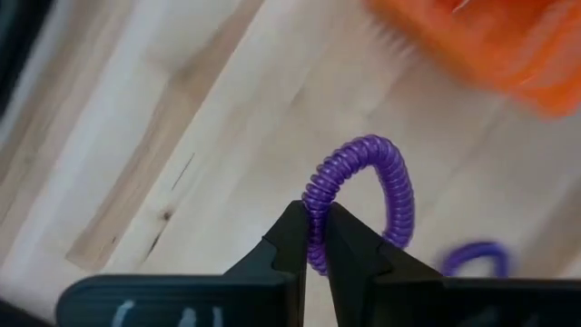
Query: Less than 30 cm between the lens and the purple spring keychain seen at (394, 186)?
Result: Yes
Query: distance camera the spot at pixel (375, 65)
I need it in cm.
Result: 17.4 cm
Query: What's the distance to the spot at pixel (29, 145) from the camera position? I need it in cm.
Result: 18.4 cm
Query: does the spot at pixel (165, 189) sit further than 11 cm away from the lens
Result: Yes
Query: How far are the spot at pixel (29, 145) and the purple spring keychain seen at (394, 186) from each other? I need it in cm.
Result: 21.9 cm
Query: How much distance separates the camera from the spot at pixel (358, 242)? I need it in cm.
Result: 7.4 cm
